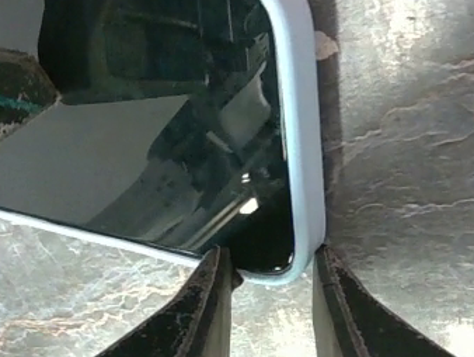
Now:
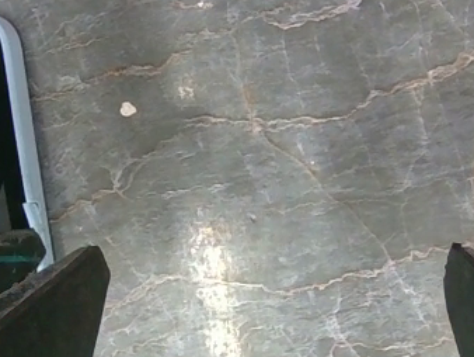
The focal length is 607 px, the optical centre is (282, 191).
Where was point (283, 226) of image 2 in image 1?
out of view
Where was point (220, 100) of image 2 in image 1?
out of view
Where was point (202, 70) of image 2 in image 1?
out of view
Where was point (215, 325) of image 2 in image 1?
out of view
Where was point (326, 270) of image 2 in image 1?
out of view
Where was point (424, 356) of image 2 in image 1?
out of view
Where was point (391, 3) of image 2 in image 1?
out of view
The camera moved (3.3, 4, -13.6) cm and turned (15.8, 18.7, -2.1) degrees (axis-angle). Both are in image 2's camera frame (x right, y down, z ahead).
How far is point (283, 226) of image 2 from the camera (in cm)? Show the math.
In image 1: out of view, so can't triangulate
Depth ~ 25.9 cm
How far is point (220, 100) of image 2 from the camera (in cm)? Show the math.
In image 1: out of view, so can't triangulate
Depth ~ 25.3 cm
